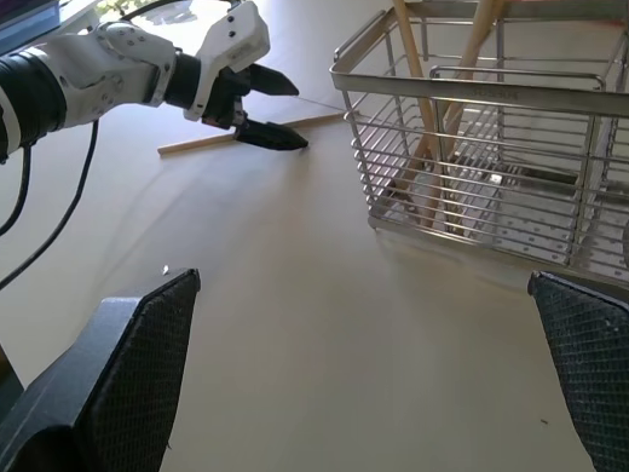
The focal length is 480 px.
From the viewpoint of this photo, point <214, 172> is 490 mm away.
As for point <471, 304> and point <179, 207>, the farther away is point <179, 207>.
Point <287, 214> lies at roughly 414 mm from the camera.
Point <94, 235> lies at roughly 467 mm from the camera.
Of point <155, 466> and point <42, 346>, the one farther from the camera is point <42, 346>.
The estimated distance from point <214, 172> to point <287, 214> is 120 mm.
